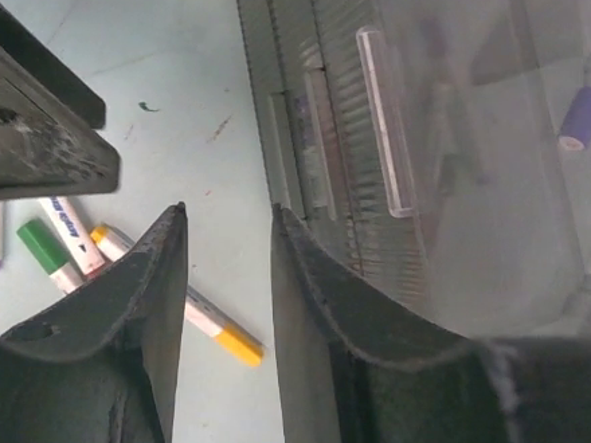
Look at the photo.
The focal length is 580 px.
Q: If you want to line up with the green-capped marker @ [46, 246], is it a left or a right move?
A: left
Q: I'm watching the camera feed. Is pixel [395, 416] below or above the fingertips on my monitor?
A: below
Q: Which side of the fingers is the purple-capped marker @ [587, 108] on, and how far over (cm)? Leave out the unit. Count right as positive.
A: 17.7
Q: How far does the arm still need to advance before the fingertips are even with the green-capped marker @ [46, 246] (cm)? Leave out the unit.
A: 7.7
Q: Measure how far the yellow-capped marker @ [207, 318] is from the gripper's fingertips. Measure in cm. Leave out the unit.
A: 19.9
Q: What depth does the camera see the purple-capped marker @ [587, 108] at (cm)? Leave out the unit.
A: 28.5
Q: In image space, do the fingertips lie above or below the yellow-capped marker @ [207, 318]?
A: above
